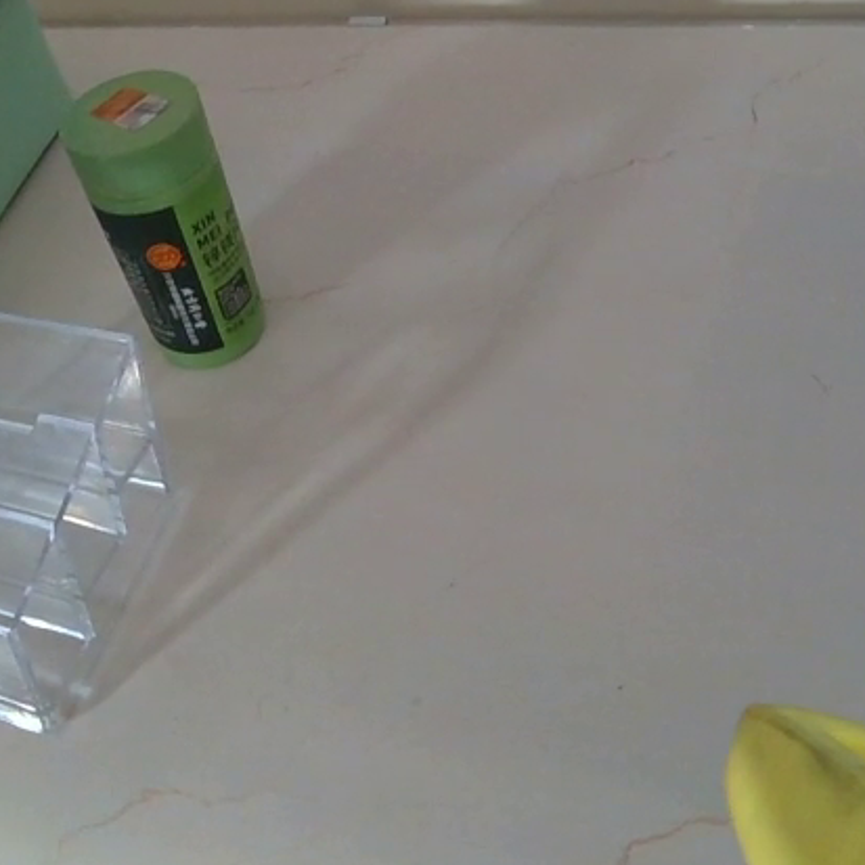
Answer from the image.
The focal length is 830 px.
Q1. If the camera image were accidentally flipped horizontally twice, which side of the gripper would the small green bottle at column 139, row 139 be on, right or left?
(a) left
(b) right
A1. (a) left

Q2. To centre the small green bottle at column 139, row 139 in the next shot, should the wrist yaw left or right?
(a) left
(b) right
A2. (a) left

